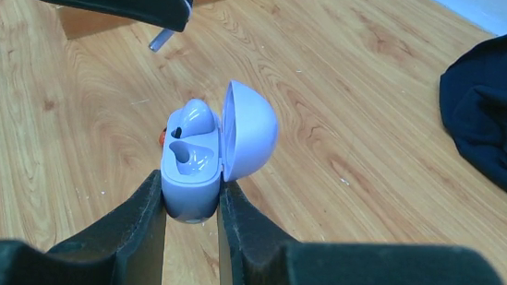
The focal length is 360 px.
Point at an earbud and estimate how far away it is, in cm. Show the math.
Location: (198, 121)
Endpoints: (188, 102), (195, 135)
Size in pixels = √((195 − 188)² + (135 − 102)²) = 34 px
Actual size ≈ 1.3 cm
Depth = focal length × actual size ÷ size in pixels = 360 × 1.3 ÷ 34 = 13.8 cm
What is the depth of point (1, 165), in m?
0.36
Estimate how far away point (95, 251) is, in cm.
7.0
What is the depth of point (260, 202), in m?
0.33
